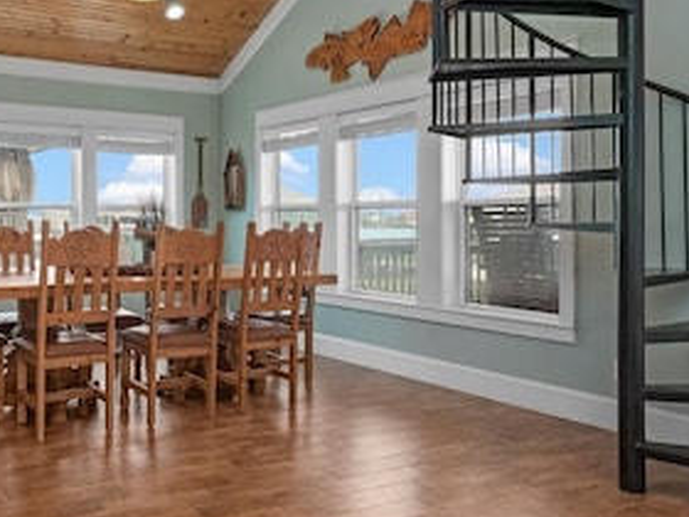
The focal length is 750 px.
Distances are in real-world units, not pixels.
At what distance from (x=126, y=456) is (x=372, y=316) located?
2723mm

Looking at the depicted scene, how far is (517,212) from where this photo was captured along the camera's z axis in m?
4.89

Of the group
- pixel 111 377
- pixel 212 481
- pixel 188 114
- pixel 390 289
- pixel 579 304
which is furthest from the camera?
pixel 188 114

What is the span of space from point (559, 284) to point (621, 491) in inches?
57.1

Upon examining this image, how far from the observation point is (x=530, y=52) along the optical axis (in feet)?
14.4

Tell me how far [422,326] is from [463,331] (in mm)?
356

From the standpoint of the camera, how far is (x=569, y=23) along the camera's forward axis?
4.45m

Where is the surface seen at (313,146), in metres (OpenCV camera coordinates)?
(-0.28, -0.95, 6.31)

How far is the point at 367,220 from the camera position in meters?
5.95

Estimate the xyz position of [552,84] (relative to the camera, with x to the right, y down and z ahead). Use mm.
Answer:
(1127, -990, 4488)

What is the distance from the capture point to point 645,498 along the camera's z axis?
3341mm

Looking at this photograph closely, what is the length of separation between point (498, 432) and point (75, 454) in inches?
85.1

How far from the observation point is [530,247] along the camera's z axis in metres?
4.82

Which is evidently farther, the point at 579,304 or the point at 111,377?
the point at 579,304

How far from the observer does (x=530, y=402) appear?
4711 mm

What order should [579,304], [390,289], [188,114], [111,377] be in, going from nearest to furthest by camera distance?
[111,377] < [579,304] < [390,289] < [188,114]

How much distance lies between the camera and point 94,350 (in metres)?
3.69

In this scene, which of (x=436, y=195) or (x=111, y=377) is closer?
(x=111, y=377)

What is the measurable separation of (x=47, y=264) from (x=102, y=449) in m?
0.91

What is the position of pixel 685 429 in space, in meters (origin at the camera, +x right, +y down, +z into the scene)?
(1.57, 0.80, 4.07)

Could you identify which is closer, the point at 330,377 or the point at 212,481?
the point at 212,481

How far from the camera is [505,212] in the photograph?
495 centimetres

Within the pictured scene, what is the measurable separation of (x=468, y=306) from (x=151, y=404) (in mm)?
2236
